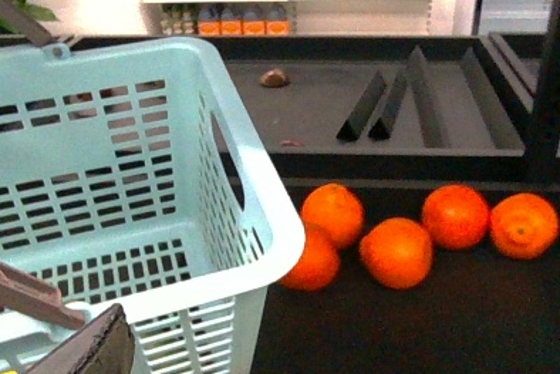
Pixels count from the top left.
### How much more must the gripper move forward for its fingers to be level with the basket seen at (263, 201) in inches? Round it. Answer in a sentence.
To be level with the basket seen at (263, 201), the gripper must still advance 9 inches.

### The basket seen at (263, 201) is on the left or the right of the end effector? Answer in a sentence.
The lateral correction needed for the basket seen at (263, 201) is to the left.

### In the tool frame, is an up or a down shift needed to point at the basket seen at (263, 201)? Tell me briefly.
The gripper should go down.

